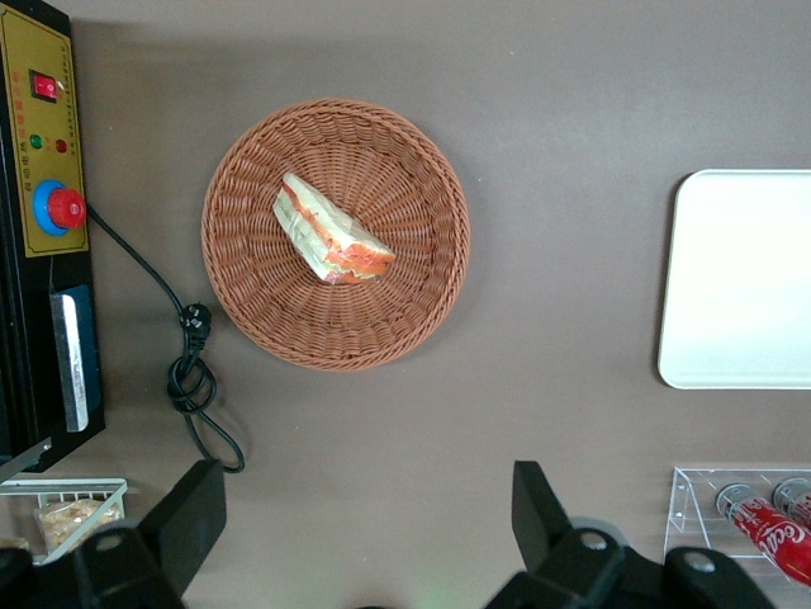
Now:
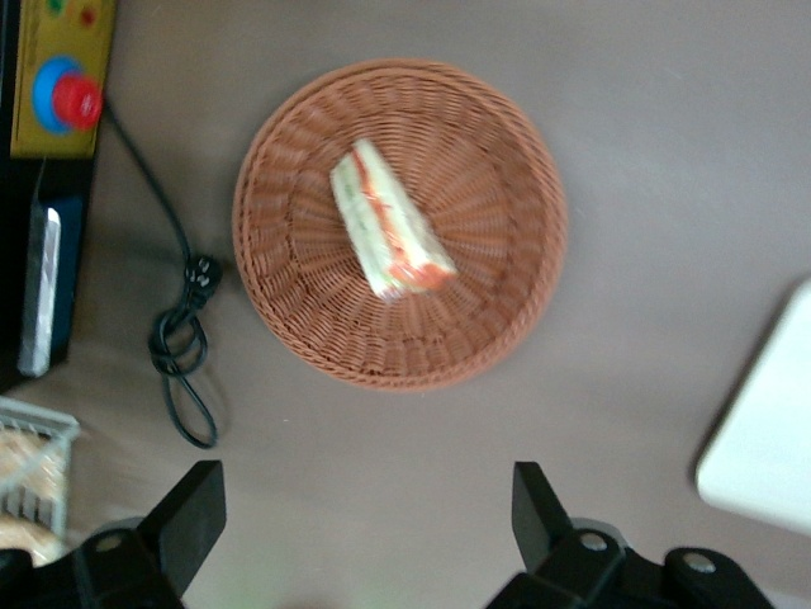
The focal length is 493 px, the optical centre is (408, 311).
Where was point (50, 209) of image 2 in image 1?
[64, 295]
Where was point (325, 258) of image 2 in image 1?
[288, 277]
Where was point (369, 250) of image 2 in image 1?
[309, 249]
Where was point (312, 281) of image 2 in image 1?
[283, 299]
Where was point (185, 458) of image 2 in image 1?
hidden
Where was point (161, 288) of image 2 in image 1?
[166, 343]
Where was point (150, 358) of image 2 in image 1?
[171, 404]
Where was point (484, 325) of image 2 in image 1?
[430, 291]
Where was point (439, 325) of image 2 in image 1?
[396, 305]
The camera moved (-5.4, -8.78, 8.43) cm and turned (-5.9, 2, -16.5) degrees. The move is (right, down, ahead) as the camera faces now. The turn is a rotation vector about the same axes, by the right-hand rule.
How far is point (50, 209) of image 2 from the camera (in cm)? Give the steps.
Same point in image 1: (64, 295)
Lens distortion: small
With the camera's turn undone = (64, 295) rotated by (5.9, -2, 16.5) degrees = (58, 139)
Disparity in y = 139 - 209 = -70 px
Pixels from centre = 139 - 311 = -172 px
Depth = (focal length * move down - pixels from centre * move ahead) / disparity = (493 * (-8.78) - (-172) * 8.43) / (-70) = (-4328.54 - (-1449.96)) / (-70) = -2878.58 / (-70) = 41.1 cm
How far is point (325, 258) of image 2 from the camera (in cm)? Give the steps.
Same point in image 1: (288, 277)
Lens distortion: small
With the camera's turn undone = (288, 277) rotated by (5.9, -2, 16.5) degrees = (290, 189)
Disparity in y = 189 - 258 = -69 px
Pixels from centre = 189 - 311 = -122 px
Depth = (focal length * move down - pixels from centre * move ahead) / disparity = (493 * (-8.78) - (-122) * 8.43) / (-69) = (-4328.54 - (-1028.46)) / (-69) = -3300.08 / (-69) = 47.8 cm
